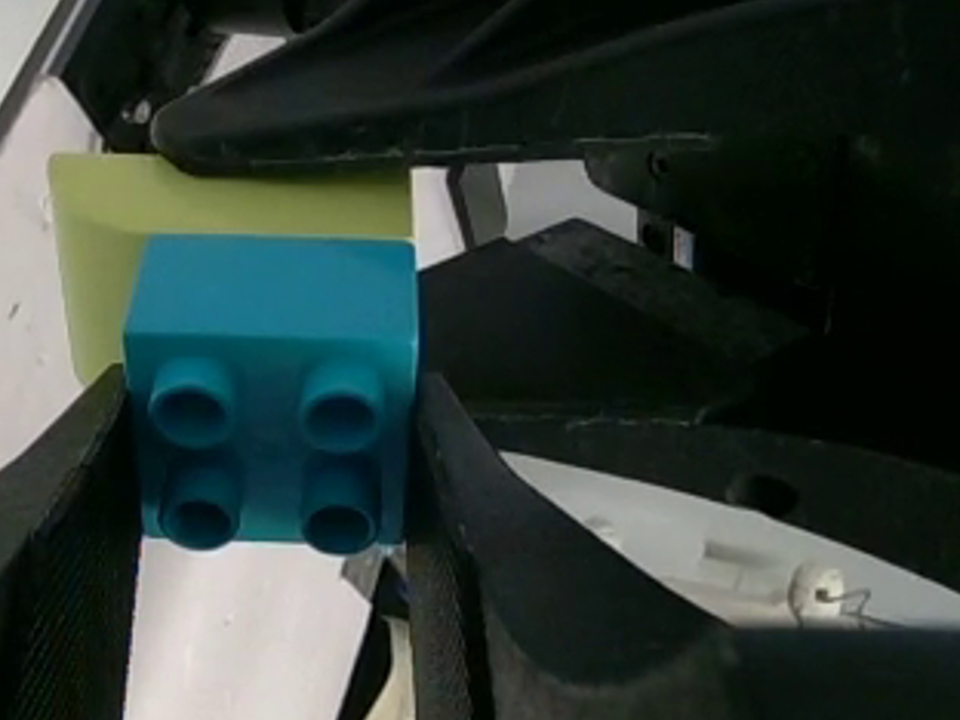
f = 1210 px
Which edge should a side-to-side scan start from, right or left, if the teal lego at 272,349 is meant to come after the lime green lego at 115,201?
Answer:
Left
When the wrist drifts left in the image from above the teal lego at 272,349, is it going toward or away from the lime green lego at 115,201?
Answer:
Toward
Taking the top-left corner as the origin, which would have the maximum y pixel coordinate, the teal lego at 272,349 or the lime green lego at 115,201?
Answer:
The teal lego
